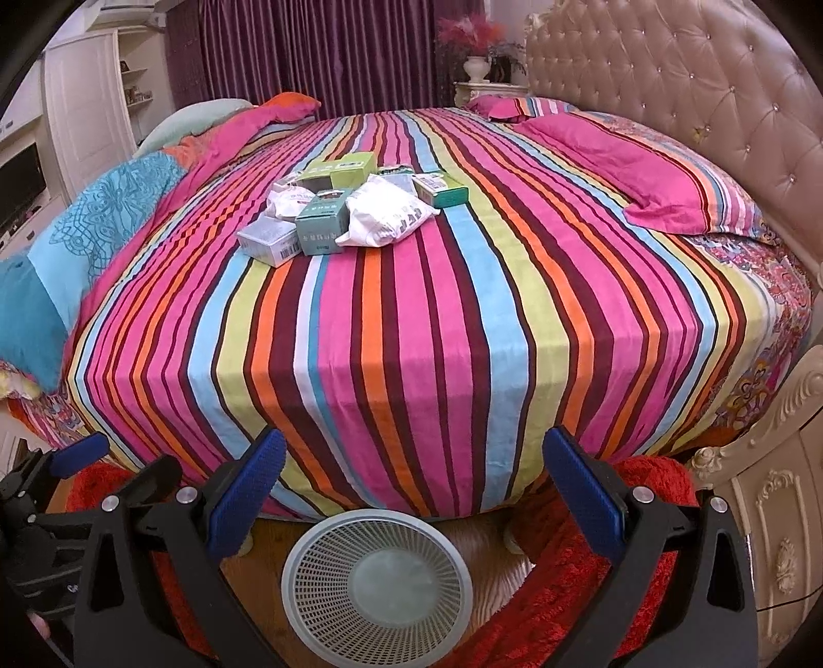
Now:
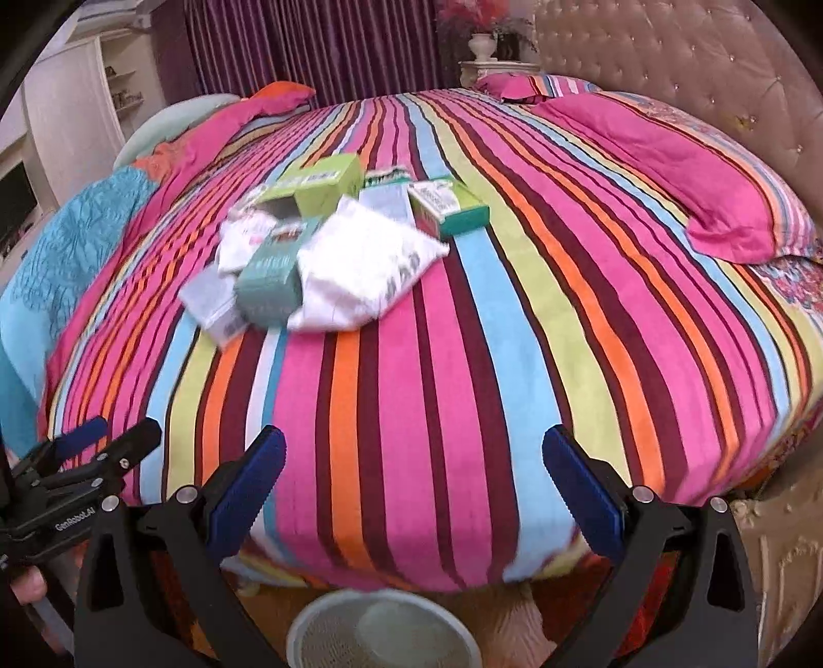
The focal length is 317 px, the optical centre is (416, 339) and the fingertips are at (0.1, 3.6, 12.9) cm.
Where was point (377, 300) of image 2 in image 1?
[395, 229]
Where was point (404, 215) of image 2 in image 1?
[410, 190]
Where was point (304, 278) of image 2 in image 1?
[351, 212]
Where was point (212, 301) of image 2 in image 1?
[272, 234]
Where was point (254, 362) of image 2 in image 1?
[303, 271]
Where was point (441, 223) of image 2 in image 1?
[434, 196]
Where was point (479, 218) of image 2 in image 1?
[461, 196]
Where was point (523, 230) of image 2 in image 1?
[492, 206]
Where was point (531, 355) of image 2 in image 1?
[492, 266]
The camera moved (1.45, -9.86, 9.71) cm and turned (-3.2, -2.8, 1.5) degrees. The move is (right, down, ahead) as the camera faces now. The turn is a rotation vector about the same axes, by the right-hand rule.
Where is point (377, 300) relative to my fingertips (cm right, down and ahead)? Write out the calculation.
Same point in image 1: (395, 229)
Lens distortion: too large to triangulate
Estimated depth ~ 19.2 cm
Right of the camera = (x - centre x) * depth / focal length = (377 - 416) * 19.2 / 317 = -2.4 cm
Down from the camera = (y - centre y) * depth / focal length = (300 - 339) * 19.2 / 317 = -2.4 cm
Offset = (right, down, depth) - fingertips = (-2.4, -2.4, 19.2) - (0.1, 3.6, 12.9) = (-2.5, -6.0, 6.3) cm
Between the fingers? no
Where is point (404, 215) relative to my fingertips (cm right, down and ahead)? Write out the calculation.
Same point in image 1: (410, 190)
Lens distortion: too large to triangulate
Estimated depth ~ 24.9 cm
Right of the camera ~ -1.0 cm
Down from the camera ~ -10.4 cm
Offset = (right, down, depth) - fingertips = (-1.0, -10.4, 24.9) - (0.1, 3.6, 12.9) = (-1.1, -14.0, 12.0) cm
Between the fingers? no
